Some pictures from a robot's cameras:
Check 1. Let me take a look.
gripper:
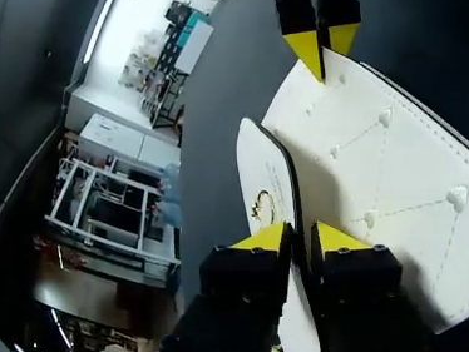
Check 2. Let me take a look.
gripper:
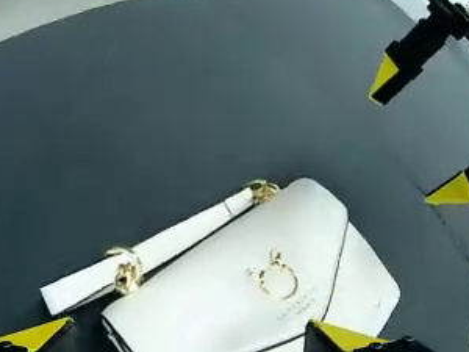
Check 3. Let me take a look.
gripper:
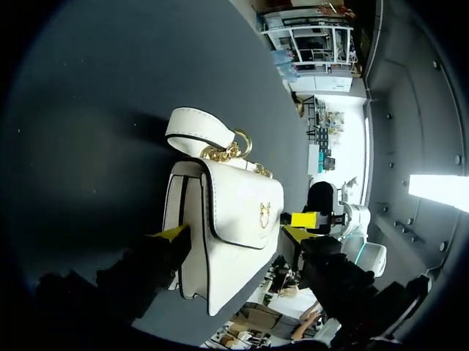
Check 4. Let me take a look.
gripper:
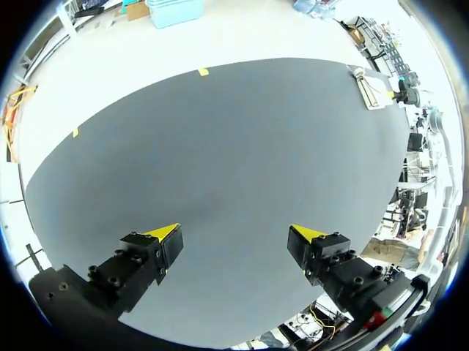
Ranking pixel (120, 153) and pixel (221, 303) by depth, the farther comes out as pixel (221, 303).
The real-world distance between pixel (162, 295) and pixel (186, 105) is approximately 0.36 m.
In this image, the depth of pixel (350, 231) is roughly 0.35 m.
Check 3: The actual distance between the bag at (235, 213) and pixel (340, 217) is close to 0.24 m.
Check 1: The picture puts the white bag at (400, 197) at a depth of 0.09 m.
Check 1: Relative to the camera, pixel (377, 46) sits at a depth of 0.18 m.
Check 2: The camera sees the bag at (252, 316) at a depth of 0.19 m.
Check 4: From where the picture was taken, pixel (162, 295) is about 0.21 m away.
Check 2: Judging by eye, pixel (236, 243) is 0.22 m from the camera.
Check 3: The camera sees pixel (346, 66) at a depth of 2.71 m.
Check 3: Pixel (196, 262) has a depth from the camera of 0.10 m.
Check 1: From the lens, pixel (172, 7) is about 4.64 m away.
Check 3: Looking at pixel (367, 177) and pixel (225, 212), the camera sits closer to pixel (225, 212).
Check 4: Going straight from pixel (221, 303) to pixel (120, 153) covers 0.35 m.
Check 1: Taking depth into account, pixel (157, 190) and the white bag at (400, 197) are 4.46 m apart.
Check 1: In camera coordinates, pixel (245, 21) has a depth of 0.68 m.
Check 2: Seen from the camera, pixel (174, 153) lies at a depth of 0.30 m.
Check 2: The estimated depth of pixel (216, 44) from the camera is 0.43 m.
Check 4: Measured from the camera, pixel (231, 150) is 0.25 m away.
